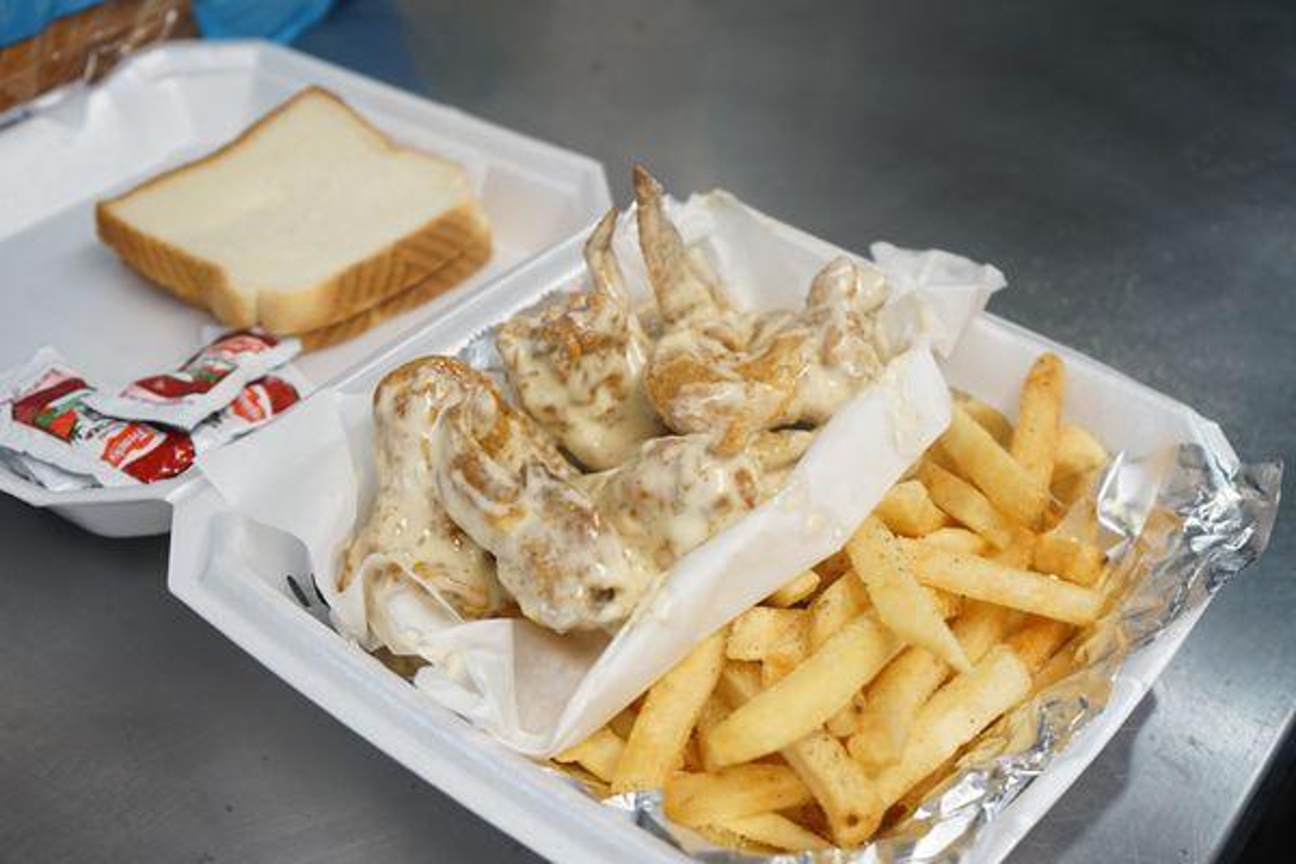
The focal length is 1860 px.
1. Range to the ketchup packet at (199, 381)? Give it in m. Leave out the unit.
0.618
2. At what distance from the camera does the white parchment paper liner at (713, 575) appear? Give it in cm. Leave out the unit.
48.5
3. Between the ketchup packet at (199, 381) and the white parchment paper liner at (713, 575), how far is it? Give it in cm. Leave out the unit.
22.0
